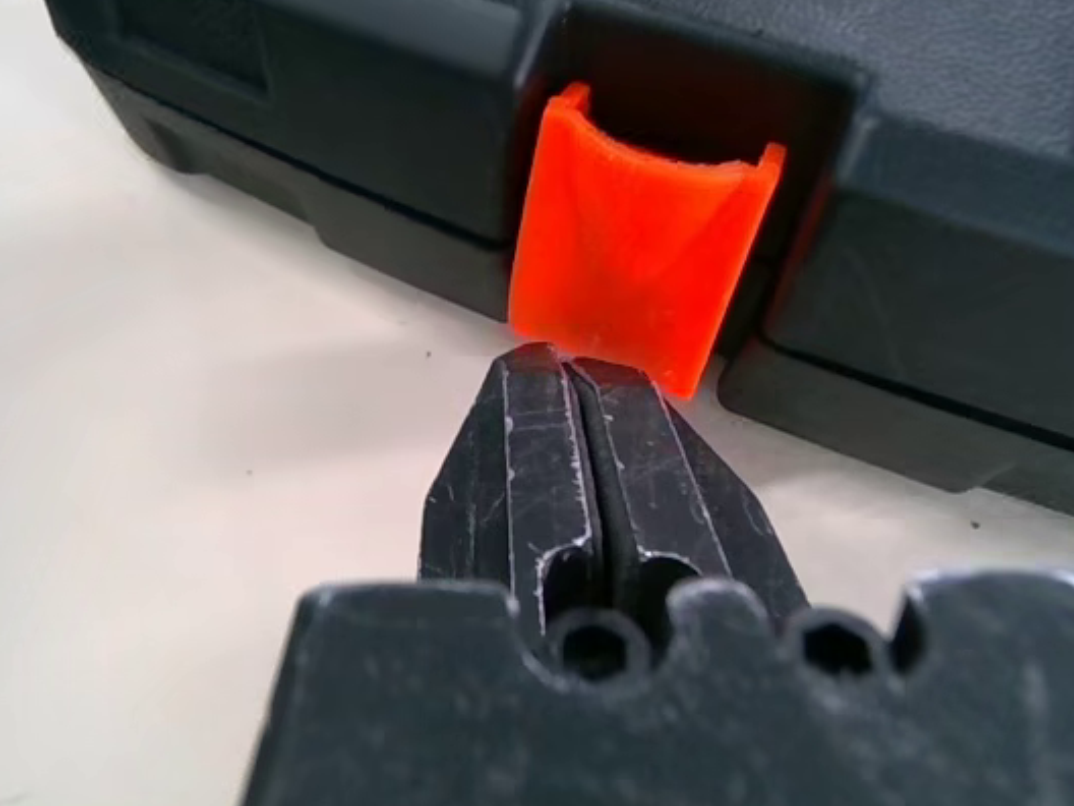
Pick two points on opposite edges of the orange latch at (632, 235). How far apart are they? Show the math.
Physical span: about 2.7 cm
Endpoints: (524, 194), (741, 276)
Span in pixels = sqrt((741 - 524)^2 + (276 - 194)^2) = 232 px
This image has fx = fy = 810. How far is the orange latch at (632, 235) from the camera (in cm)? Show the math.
Depth = focal length * physical span / span in pixels = 810 * 2.7 / 232 = 9.4 cm
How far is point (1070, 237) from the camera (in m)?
0.078
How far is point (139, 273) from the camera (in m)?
0.151
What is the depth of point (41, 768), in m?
0.108
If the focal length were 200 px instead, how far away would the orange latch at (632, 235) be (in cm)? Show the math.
Depth = focal length * physical span / span in pixels = 200 * 2.7 / 232 = 2.3 cm
